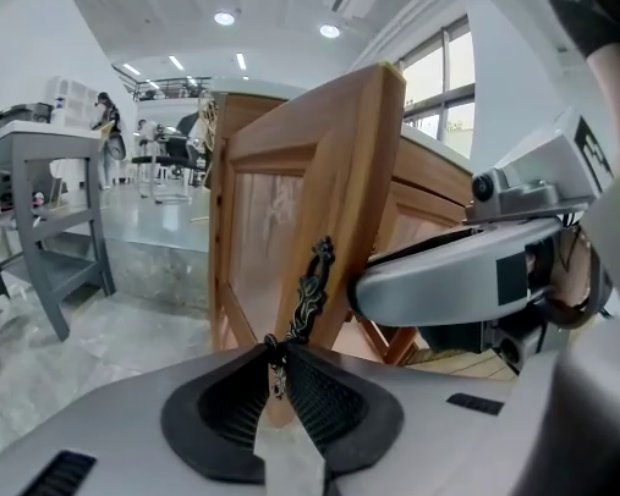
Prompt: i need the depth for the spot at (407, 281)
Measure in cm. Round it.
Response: 7

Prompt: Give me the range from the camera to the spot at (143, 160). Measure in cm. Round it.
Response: 116

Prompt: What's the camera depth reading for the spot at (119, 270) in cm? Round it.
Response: 59

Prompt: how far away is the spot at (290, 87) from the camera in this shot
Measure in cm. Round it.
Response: 23

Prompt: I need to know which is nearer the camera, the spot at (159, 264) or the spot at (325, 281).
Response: spot at (325, 281)

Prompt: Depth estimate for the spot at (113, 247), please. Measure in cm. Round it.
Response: 55

